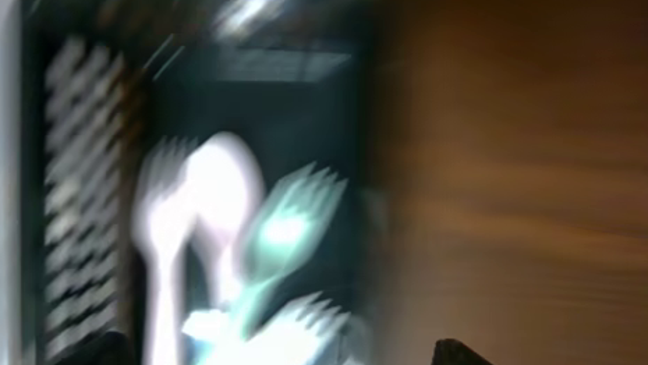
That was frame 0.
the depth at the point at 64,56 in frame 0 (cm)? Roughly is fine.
Roughly 17 cm from the viewpoint.
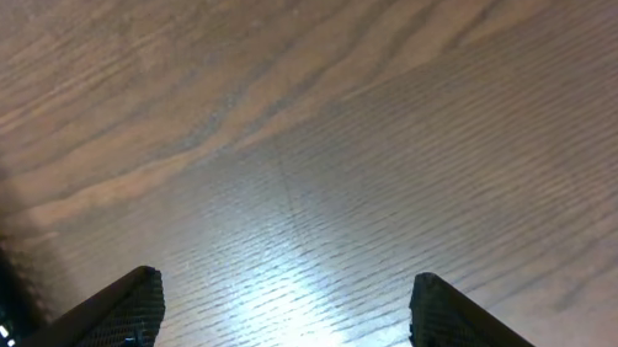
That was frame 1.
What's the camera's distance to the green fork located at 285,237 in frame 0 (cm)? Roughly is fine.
The depth is 23 cm.
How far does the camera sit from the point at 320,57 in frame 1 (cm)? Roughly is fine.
Somewhere near 24 cm.
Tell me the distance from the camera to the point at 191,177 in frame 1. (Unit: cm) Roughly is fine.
Around 26 cm.
